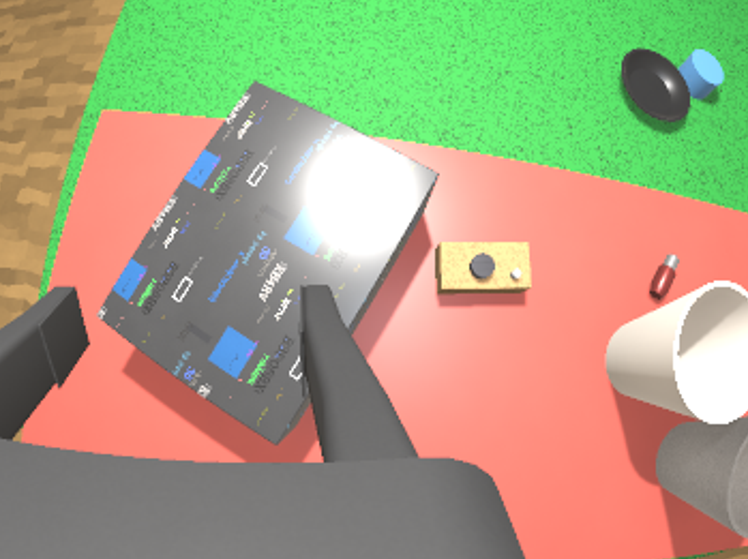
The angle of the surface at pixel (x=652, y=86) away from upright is 89 deg.
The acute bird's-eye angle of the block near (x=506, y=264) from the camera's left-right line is 0 deg.
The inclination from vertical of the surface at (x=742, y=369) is 7 deg.
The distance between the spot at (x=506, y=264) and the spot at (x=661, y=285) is 13.2 cm.
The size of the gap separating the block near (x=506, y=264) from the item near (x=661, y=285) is 10.8 cm.
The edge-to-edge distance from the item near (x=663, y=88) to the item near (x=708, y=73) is 0.8 cm.
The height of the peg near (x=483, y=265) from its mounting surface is 0.8 cm.
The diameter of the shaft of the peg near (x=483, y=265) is 1.6 cm.
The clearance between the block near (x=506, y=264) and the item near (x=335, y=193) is 2.0 cm.
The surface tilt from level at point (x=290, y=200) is 0 deg.
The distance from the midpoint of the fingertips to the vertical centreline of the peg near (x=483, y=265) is 13.8 cm.
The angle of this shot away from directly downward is 10 deg.
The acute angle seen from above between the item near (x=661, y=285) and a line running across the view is 52 deg.
